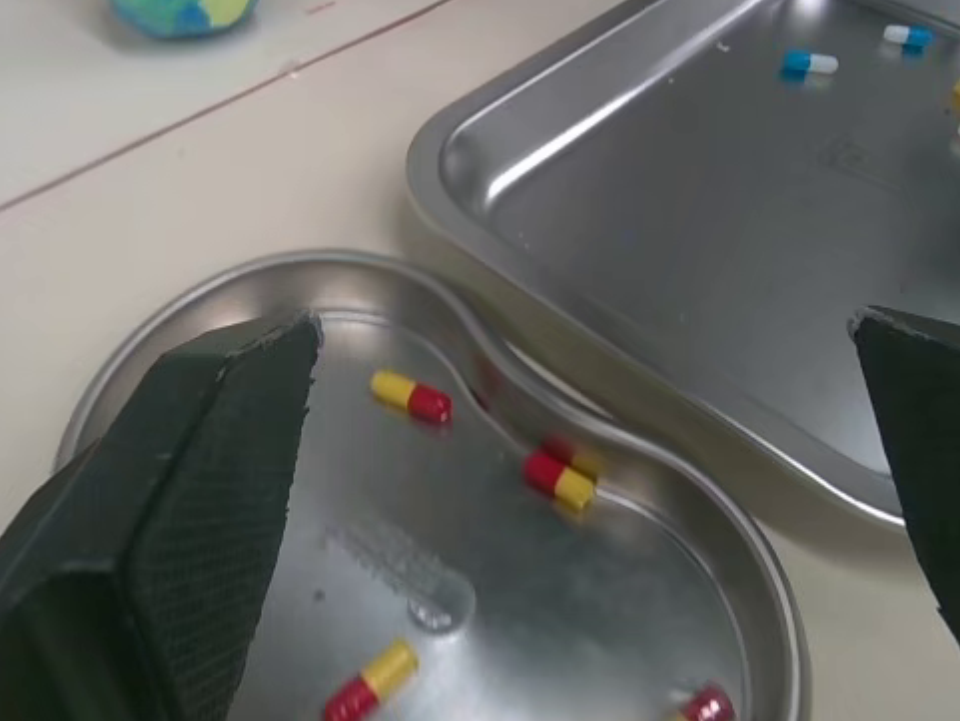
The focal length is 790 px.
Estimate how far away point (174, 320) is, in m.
0.207
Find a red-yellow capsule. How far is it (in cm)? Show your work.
Pixel: (394, 390)
Edge pixels: (371, 380), (450, 414)
Size in the image = sqrt((450 - 371)**2 + (414 - 380)**2) = 86 px
Actual size ~ 2.4 cm
Depth = focal length * actual size / size in the image = 790 * 2.4 / 86 = 22.0 cm
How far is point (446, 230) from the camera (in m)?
0.231
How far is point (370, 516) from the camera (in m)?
0.192
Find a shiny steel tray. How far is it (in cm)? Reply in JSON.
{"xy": [553, 626], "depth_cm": 17.4}
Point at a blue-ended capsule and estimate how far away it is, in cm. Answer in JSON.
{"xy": [799, 62], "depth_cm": 33.8}
